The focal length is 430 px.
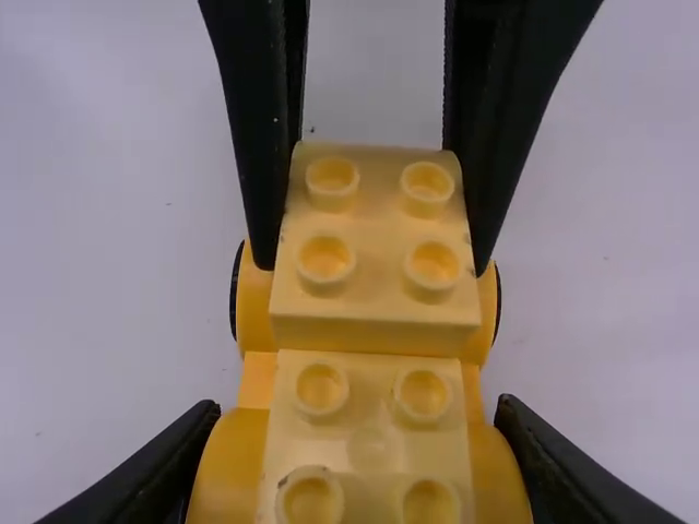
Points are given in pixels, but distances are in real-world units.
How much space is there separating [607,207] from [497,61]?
110 millimetres

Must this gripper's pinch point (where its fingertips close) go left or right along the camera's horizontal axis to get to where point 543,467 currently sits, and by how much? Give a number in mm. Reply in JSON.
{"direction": "right", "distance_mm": 28}

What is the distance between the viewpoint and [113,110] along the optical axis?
6.23 inches

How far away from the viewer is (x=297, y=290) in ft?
0.222

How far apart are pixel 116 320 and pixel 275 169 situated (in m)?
0.077

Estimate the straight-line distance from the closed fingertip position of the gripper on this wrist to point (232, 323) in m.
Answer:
0.035

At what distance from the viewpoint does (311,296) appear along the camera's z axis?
0.067m

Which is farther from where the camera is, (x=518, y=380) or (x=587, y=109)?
(x=587, y=109)

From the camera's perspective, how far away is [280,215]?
0.242 feet

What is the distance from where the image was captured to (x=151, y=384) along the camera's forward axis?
0.108 m

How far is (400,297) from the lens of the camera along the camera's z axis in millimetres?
68

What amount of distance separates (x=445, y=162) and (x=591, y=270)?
0.081 m

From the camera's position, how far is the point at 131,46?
18.0 cm

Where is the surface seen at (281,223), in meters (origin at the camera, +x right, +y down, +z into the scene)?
(-0.012, -0.008, 0.074)

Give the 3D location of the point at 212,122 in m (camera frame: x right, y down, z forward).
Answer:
(-0.051, -0.053, 0.158)

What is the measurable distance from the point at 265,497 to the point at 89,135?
0.145 m

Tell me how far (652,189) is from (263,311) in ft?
0.489

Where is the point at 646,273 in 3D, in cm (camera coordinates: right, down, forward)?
(9.3, 0.2, 13.4)

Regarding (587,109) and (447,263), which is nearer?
(447,263)

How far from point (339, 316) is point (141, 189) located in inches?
4.10

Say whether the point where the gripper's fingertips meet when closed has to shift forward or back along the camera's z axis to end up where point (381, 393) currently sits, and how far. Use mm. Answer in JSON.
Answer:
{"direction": "back", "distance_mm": 27}

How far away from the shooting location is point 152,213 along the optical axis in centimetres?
13.5

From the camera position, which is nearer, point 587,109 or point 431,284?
point 431,284

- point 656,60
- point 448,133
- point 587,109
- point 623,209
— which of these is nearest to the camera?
point 448,133

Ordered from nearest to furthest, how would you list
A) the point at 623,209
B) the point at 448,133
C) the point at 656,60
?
the point at 448,133
the point at 623,209
the point at 656,60

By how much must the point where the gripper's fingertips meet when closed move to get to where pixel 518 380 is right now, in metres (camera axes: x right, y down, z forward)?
(0.044, -0.005, 0.019)

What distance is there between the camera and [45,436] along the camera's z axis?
0.100 m
